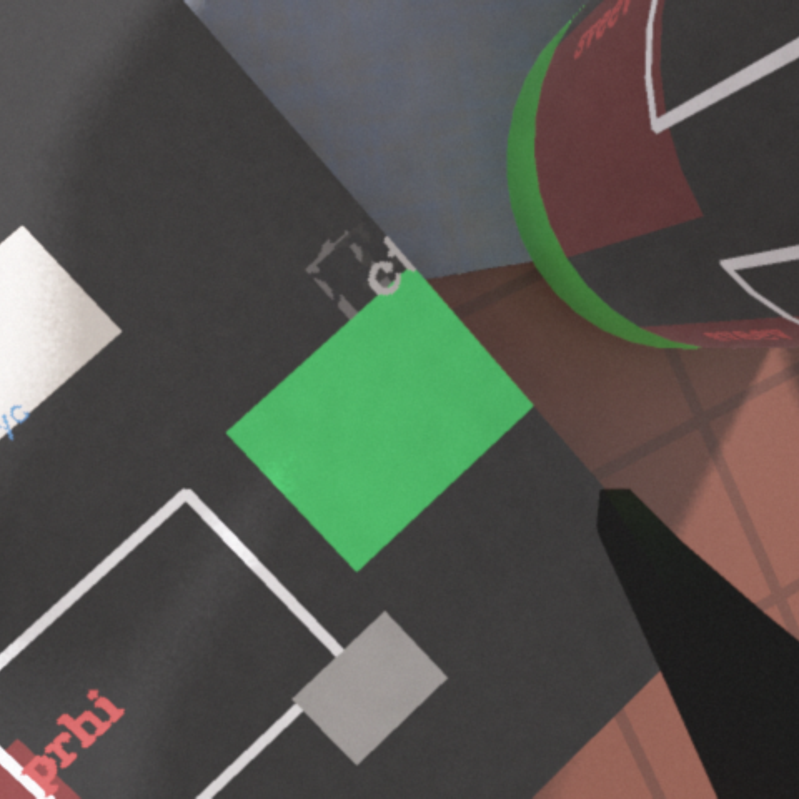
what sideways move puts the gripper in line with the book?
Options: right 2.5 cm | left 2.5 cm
left 2.5 cm
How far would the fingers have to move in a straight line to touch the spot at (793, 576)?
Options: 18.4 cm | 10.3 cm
10.3 cm
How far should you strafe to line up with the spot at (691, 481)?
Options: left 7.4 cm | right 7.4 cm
right 7.4 cm
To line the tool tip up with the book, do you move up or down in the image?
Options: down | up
up
